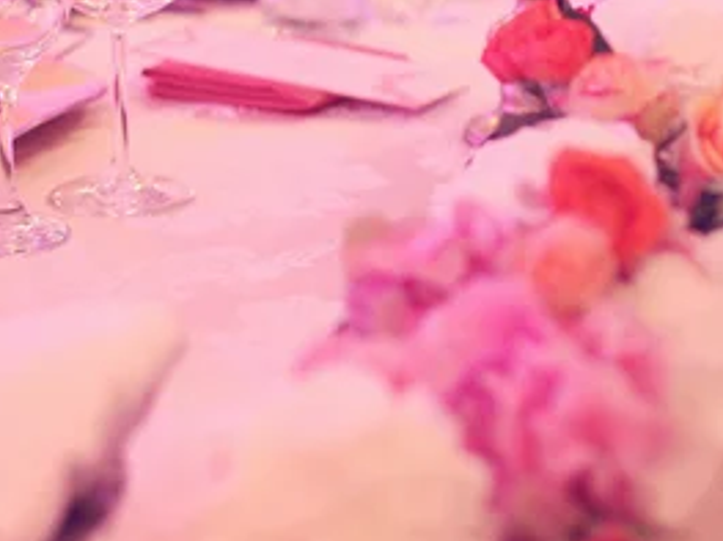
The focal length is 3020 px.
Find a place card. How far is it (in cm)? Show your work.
Pixel: (312, 64)
Edges: (155, 39), (460, 89)
Size in the image = sqrt((460 - 155)**2 + (89 - 39)**2) = 309 px
Physical size ~ 18.1 cm
Distance from the camera = focal length * physical size / size in the image = 3020 * 18.1 / 309 = 176.9 cm
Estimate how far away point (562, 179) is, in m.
1.270
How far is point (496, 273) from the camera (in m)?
1.257
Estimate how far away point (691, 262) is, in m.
1.279
